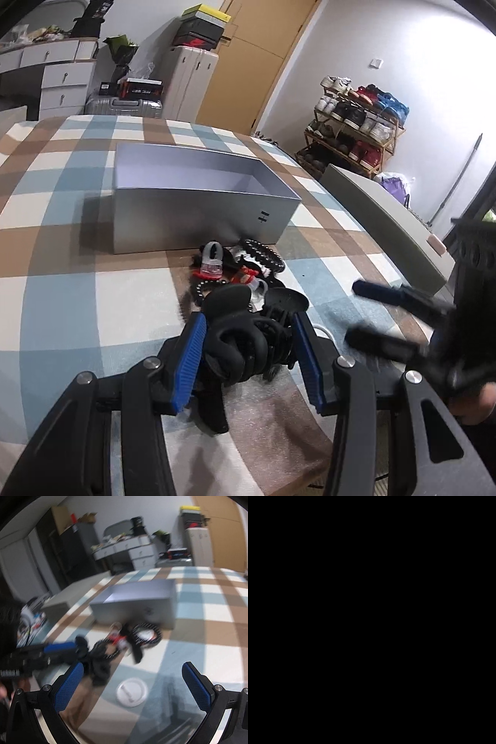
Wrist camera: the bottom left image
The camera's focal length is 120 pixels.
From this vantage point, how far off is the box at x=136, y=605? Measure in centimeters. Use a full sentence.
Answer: The box at x=136, y=605 lies at roughly 20.4 cm from the camera.
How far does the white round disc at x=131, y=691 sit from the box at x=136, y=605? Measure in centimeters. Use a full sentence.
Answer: The box at x=136, y=605 and the white round disc at x=131, y=691 are 14.0 cm apart.
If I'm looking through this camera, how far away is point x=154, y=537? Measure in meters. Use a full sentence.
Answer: Measured from the camera, point x=154, y=537 is 1.557 m away.
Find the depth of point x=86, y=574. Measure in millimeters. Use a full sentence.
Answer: The estimated depth of point x=86, y=574 from the camera is 2030 mm.
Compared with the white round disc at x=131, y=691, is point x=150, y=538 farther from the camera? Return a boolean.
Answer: true
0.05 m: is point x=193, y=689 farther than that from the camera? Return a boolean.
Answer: true
